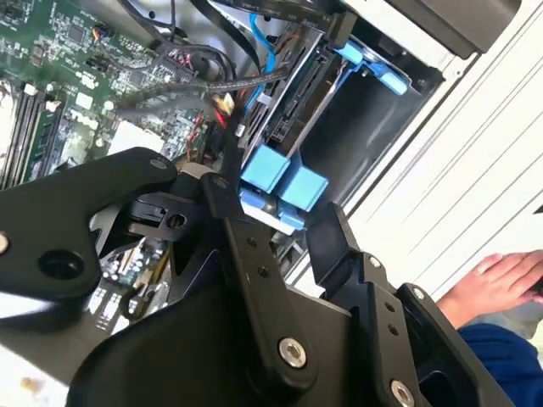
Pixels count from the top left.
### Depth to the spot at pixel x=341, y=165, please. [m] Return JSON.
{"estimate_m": 0.246}

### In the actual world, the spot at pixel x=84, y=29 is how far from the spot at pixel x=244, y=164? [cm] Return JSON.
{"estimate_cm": 21.2}

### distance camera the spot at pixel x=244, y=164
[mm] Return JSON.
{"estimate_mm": 211}

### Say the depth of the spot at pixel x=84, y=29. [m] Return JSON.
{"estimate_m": 0.292}

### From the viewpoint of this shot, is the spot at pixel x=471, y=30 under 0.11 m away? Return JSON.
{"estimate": false}

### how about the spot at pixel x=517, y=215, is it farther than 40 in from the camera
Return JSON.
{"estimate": false}

